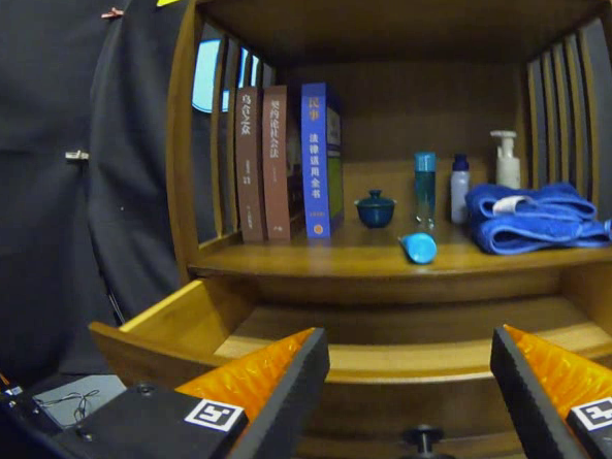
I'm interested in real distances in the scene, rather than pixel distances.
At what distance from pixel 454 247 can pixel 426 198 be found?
0.167 m

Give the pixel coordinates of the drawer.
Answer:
(416, 341)

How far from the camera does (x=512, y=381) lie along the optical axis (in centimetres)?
9.6

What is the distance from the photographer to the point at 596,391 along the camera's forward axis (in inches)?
2.45

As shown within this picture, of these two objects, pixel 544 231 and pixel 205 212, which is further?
pixel 205 212

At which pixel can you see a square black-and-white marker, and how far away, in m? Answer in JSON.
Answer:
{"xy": [215, 414], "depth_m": 0.079}

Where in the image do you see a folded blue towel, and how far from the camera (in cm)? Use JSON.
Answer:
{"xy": [536, 218], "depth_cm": 31.8}

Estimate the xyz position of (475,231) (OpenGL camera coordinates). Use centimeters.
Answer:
(21.9, -0.6, -40.3)

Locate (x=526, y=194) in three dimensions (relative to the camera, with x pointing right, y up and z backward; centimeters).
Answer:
(29.2, 5.1, -38.0)

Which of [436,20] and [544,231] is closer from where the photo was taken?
[544,231]

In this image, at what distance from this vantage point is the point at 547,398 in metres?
0.069

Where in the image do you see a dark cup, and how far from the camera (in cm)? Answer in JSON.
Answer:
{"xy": [374, 208], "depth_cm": 55.2}

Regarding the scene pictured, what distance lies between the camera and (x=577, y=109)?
1.142ft

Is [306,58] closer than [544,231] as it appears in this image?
No

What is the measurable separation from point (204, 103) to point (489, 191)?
96.2 cm

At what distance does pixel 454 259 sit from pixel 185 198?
32.2cm

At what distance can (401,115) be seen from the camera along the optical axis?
61.0cm

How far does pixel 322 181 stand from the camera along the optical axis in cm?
51.7

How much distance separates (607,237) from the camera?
284 millimetres

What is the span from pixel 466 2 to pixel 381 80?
30.4cm

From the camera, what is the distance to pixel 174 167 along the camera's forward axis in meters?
0.364

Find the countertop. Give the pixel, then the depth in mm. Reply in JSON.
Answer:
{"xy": [364, 261], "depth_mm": 382}
